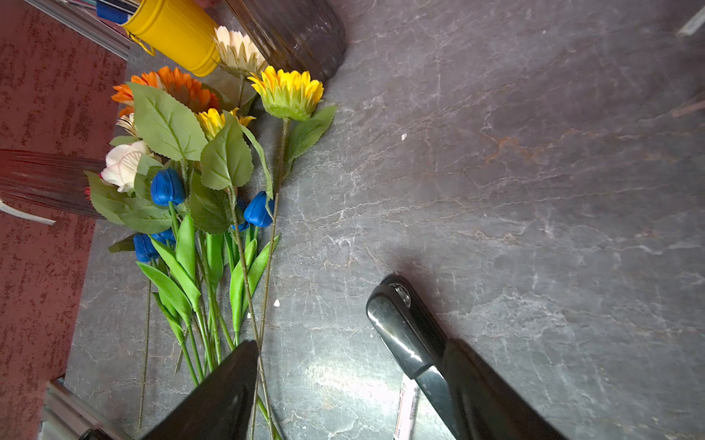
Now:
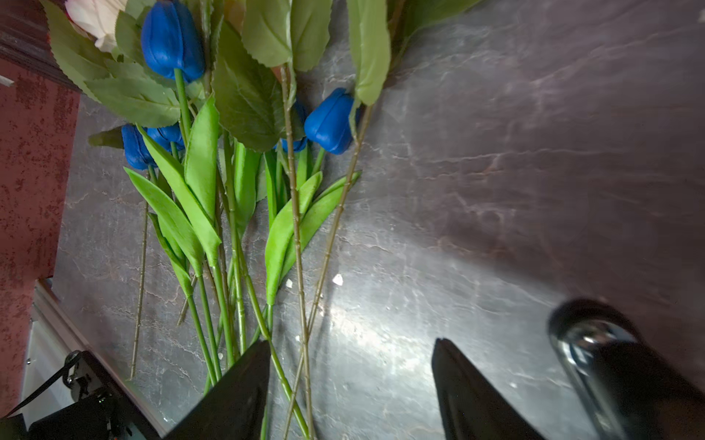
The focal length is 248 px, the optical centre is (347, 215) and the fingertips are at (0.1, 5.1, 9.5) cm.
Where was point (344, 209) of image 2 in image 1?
[273, 257]
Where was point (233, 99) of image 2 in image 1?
[200, 210]
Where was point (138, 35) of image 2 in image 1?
[147, 185]
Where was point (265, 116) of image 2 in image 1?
[220, 214]
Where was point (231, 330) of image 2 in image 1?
[212, 361]
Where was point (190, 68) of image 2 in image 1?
[177, 198]
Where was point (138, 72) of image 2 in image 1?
[146, 203]
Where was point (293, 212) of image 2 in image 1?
[242, 265]
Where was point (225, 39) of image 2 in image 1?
[194, 182]
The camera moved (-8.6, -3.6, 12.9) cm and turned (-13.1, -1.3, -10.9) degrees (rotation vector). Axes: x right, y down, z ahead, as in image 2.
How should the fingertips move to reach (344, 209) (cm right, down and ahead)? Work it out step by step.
In image 1: (273, 257)
Lens distortion: small
With the camera's turn undone = (273, 257) rotated by (13.1, 1.3, 10.9) degrees = (278, 186)
Shift in x = 278 - 344 = -66 px
Pixels from centre = 278 - 347 = -69 px
Depth = (focal length × move right - pixels from centre × move ahead) / shift = (248 × (-8.6) - (-69) × 12.9) / (-66) = (-2132.8 - (-890.1)) / (-66) = -1242.7 / (-66) = 18.8 cm
Right of the camera = (x - centre x) × depth / focal length = (344 - 347) × 18.8 / 248 = -0.2 cm
Down from the camera = (y - centre y) × depth / focal length = (209 - 215) × 18.8 / 248 = -0.5 cm
Offset = (right, down, depth) - fingertips = (-0.2, -0.5, 18.8) - (0.1, 5.1, 9.5) = (-0.3, -5.6, 9.3) cm
If I closed now, would that point be between the fingertips? no
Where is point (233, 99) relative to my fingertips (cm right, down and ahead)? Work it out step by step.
In image 1: (200, 210)
Lens distortion: small, but non-square pixels can throw off triangulation
Depth by eye ≈ 15.4 cm
Right of the camera ≈ -7.1 cm
Down from the camera ≈ -6.7 cm
Offset = (right, down, depth) - fingertips = (-7.1, -6.7, 15.4) - (0.1, 5.1, 9.5) = (-7.2, -11.8, 5.9) cm
If I closed now, would that point be between the fingertips? no
